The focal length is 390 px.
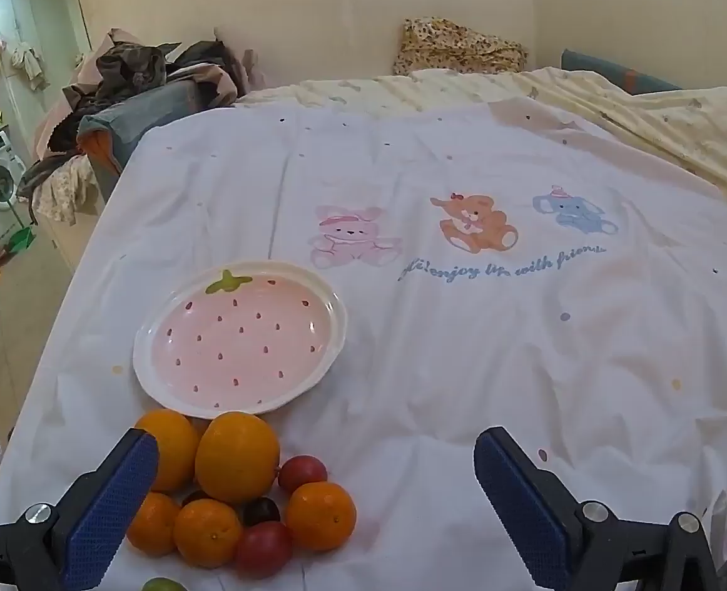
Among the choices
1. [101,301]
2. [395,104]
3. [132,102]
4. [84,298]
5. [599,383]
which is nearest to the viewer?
[599,383]

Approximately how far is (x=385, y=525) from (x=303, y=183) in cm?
49.6

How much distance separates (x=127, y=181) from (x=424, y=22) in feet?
4.786

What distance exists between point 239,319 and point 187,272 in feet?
0.360

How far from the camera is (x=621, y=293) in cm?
35.0

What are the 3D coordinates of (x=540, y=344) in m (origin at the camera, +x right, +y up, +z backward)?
(0.157, -0.040, -0.312)

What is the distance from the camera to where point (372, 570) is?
0.174 m

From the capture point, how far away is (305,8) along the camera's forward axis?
1290 millimetres

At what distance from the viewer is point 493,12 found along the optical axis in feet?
4.490

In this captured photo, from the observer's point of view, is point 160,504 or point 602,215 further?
point 602,215

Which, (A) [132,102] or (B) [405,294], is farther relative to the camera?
(A) [132,102]

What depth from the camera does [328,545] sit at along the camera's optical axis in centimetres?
18.5

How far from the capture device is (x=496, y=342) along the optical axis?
32.3 centimetres

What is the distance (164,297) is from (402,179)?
1.266 ft

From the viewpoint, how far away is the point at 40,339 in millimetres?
1080

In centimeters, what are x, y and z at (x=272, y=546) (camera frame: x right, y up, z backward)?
(-4.8, -14.3, -18.2)

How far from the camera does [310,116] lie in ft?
2.660

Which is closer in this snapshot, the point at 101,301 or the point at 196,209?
the point at 101,301

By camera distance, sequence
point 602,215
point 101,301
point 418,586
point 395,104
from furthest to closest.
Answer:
point 395,104 > point 602,215 > point 101,301 > point 418,586

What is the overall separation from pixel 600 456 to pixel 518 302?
17.2cm

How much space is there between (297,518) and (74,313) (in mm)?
379

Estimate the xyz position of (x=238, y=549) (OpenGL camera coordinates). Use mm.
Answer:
(-69, -148, -180)

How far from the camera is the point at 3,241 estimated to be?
5.689ft
